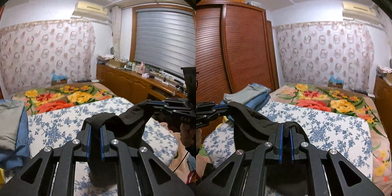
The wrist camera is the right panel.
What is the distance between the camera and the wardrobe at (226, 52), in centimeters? 67.2 centimeters.
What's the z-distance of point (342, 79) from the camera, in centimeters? 178.2 centimeters.
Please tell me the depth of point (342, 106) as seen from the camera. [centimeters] 91.5 centimeters.
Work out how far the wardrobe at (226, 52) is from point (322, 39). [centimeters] 165.7 centimeters.
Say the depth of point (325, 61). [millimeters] 1765 millimeters.
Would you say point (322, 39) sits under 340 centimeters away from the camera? Yes.
